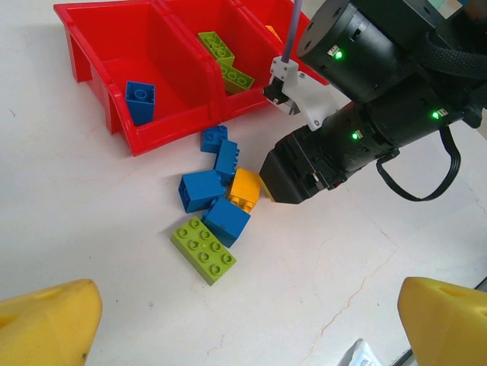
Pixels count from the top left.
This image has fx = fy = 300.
Input: How wide does the hand have to open to take the orange brick @ (247, 187)? Answer in mm. Tell me briefly.
Output: 34 mm, roughly.
Input: Find the distance between the orange brick @ (247, 187) and the camera. Answer in mm. Tell me briefly.
Output: About 335 mm from the camera.
Input: Can you tell how far the green brick @ (203, 248) is from the camera? Answer in mm. Tell me briefly.
Output: 295 mm, roughly.
Input: Estimate how far the green brick @ (203, 248) lies from the orange brick @ (247, 187) in the physical scene. Answer in mm. Tell me briefly.
Output: approx 84 mm
